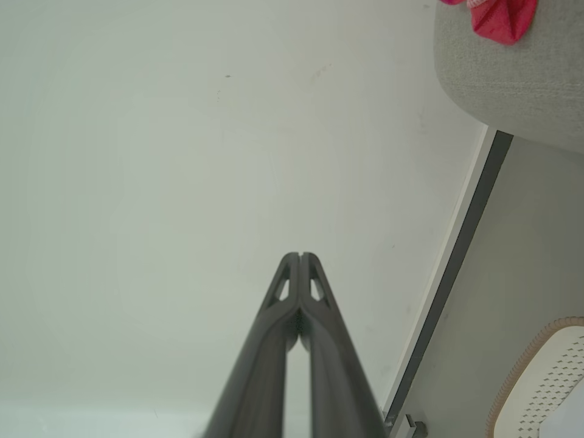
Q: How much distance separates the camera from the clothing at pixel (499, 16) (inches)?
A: It's roughly 7.6 inches from the lens.
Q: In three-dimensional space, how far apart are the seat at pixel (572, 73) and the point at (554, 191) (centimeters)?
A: That's roughly 46.2 centimeters.
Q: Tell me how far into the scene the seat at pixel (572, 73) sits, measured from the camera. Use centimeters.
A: 17.1 centimeters, roughly.
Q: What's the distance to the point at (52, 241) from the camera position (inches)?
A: Roughly 26.8 inches.
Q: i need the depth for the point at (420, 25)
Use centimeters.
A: Its depth is about 53.8 centimeters.
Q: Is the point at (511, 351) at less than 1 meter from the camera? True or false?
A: true
